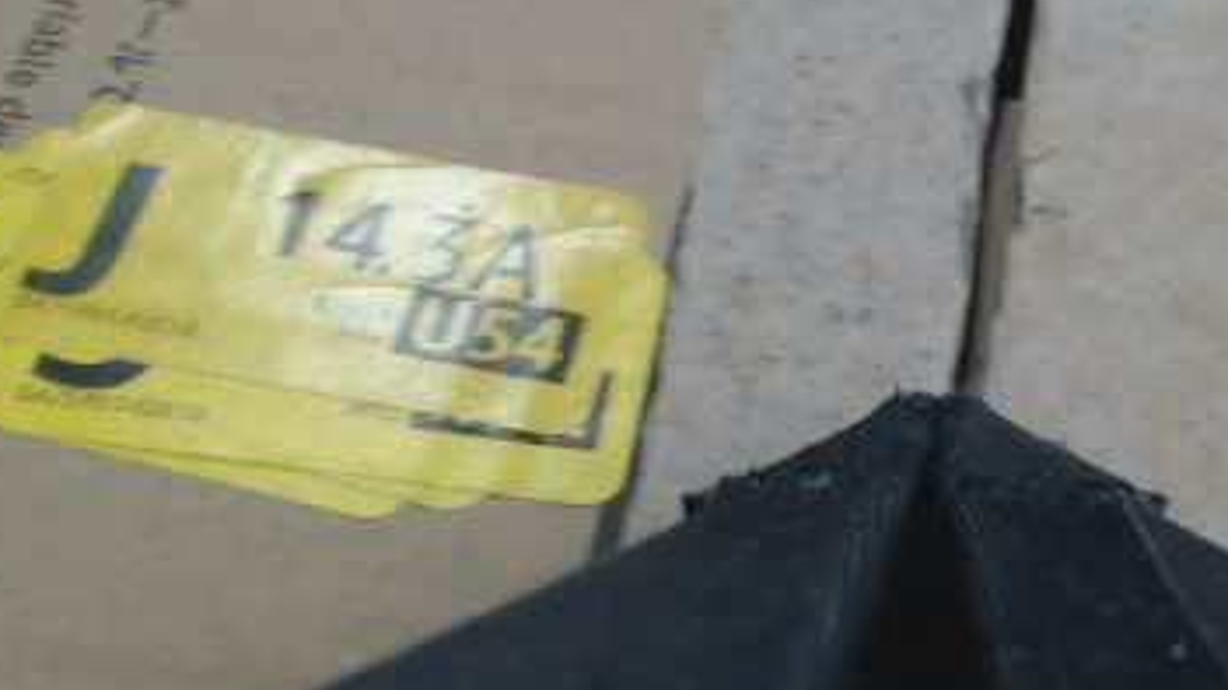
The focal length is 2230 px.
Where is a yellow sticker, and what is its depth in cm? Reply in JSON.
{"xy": [197, 243], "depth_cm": 19.3}
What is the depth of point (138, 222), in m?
0.19
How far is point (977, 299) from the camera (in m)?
0.20
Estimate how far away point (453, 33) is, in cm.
21.2
